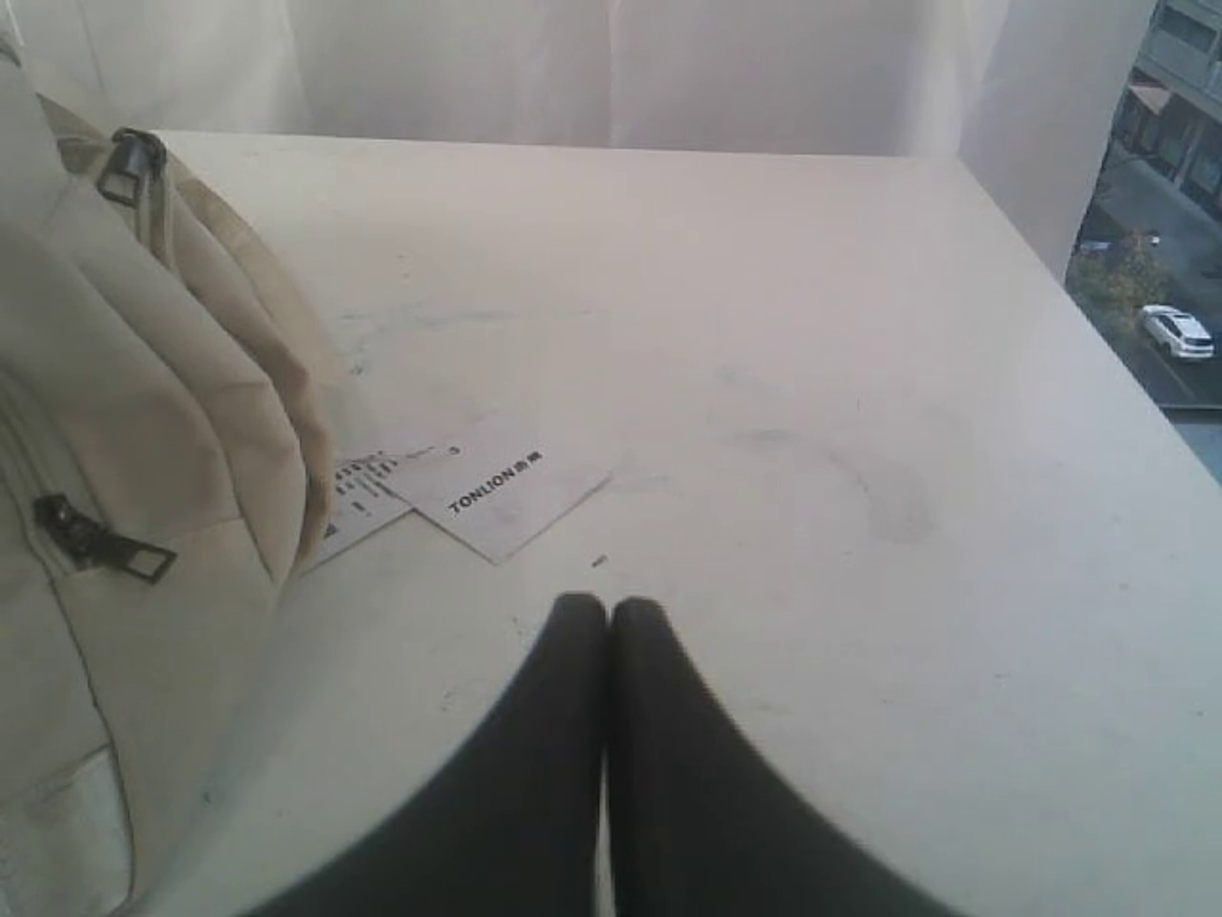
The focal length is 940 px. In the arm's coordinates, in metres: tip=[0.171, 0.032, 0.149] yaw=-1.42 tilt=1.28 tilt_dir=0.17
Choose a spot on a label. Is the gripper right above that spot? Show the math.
Label: at (501, 482)
Spot straight below the gripper: below the picture
Gap right in the picture ≈ -0.046 m
Gap up in the picture ≈ 0.215 m
Picture right, in the arm's axes = (cos(yaw), sin(yaw)) = (cos(-1.42), sin(-1.42)) = (0.150, -0.989)
Picture up, in the arm's axes = (-sin(yaw), cos(yaw)) = (0.989, 0.150)
Move = gap right × picture right + gap up × picture up = -0.046 × (0.150, -0.989) + 0.215 × (0.989, 0.150) = (0.206, 0.078) m
Target = tip + move = (0.171, 0.032) + (0.206, 0.078) = (0.377, 0.110) m
Distance to move = √(0.206² + 0.078²) = 0.220 m
Lined up (within 0.02 m)? 0.220 ≥ 0.02, so no
